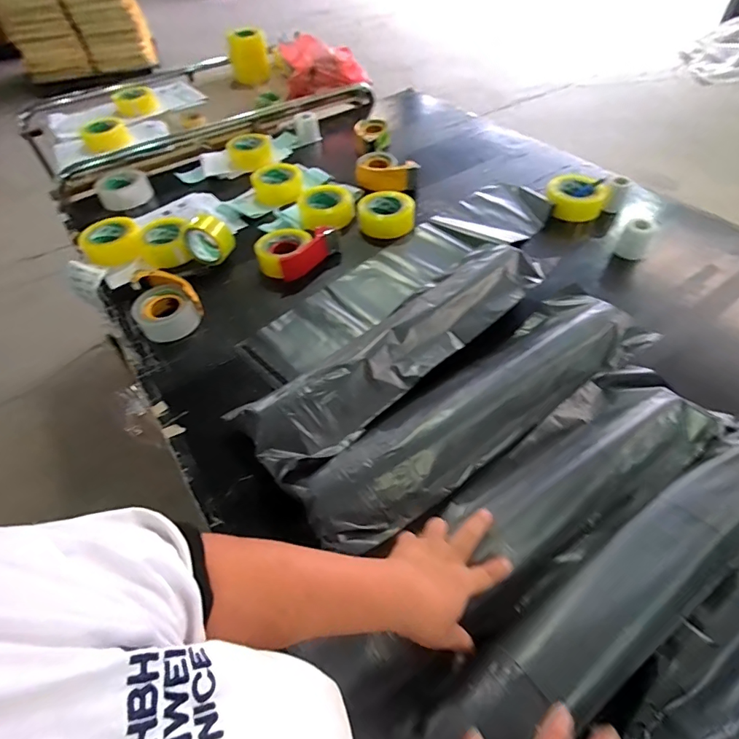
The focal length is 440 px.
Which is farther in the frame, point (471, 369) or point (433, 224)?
point (433, 224)

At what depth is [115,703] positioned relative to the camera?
16.2 cm

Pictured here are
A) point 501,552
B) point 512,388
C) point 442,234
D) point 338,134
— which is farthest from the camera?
point 338,134

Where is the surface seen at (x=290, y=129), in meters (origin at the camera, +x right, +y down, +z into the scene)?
(-0.244, -0.742, 1.359)

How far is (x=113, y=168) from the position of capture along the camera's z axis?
3.694 ft

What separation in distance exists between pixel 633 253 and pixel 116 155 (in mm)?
1268

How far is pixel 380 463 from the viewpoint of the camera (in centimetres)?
57.6

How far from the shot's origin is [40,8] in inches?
71.41

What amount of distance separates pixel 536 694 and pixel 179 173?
4.348ft

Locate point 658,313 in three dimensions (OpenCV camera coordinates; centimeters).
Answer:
(55.8, -10.9, 84.9)

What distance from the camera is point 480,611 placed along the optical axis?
50.8 cm

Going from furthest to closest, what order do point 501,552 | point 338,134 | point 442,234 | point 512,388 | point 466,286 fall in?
point 338,134 > point 442,234 > point 466,286 > point 512,388 > point 501,552

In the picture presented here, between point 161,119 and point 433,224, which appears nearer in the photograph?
point 433,224

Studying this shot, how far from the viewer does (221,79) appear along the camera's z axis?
1449 mm

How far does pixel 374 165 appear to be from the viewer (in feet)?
3.778

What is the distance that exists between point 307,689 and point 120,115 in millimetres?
1482

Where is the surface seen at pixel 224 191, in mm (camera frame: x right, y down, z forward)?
(-386, -475, 1173)

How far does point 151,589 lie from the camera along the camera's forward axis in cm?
24.7

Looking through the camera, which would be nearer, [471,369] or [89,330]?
[471,369]

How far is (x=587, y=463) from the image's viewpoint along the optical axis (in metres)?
0.558

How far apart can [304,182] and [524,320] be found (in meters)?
0.691

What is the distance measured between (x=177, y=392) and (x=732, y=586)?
814mm

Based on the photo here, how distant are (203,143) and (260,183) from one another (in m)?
0.314
